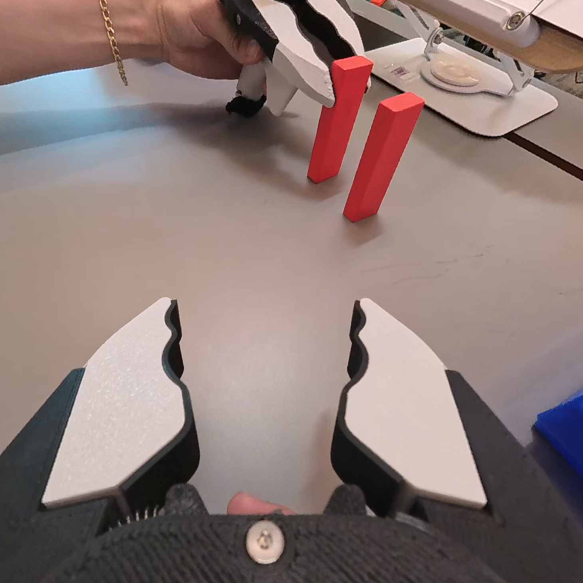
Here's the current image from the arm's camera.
(1) What distance is the clipboard stand seen at [463, 75] from the camera at?
Solution: 450 millimetres
(2) need distance the clipboard stand seen at [463, 75] to point [240, 59]
Solution: 315 millimetres
(3) Which is nearer to the camera, would you say: point [240, 59] or point [42, 258]?
Solution: Point [42, 258]
(4) Can you estimate how far point [494, 136] is from point [368, 182]?
Solution: 232 millimetres
(5) Of point [23, 27] and point [494, 136], which sits deeper in the scene?
Solution: Point [494, 136]
(6) Quick one: depth of point [472, 236]?
Solution: 296 millimetres
